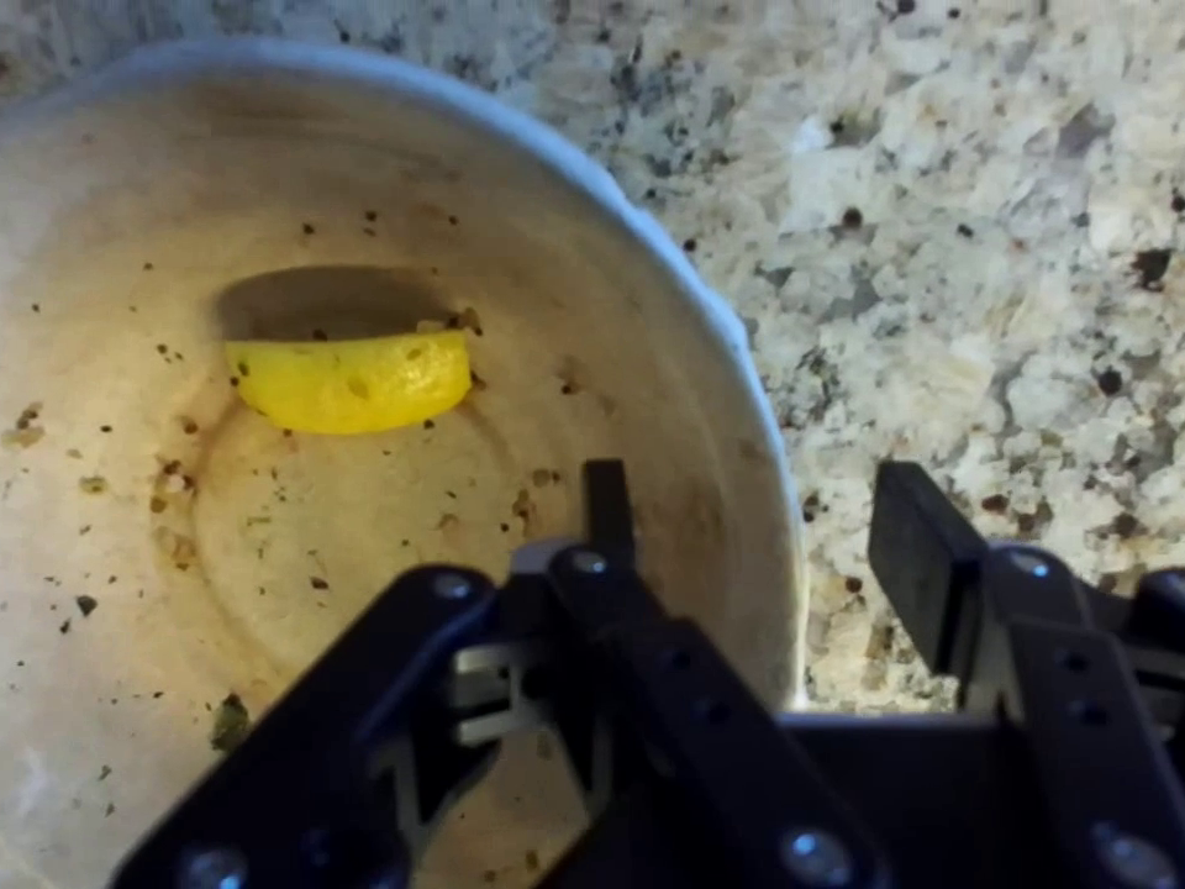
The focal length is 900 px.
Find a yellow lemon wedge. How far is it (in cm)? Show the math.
Location: (347, 387)
Opposite edges: (237, 390), (470, 378)
Apparent size = √((470 − 237)² + (390 − 378)²) = 233 px
True size ≈ 5.4 cm
Distance = focal length × true size ÷ apparent size = 900 × 5.4 ÷ 233 = 20.9 cm
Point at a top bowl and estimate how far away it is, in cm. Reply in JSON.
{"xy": [95, 557], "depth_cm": 22.0}
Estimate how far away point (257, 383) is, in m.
0.205
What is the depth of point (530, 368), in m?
0.212
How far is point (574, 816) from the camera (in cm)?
22.1
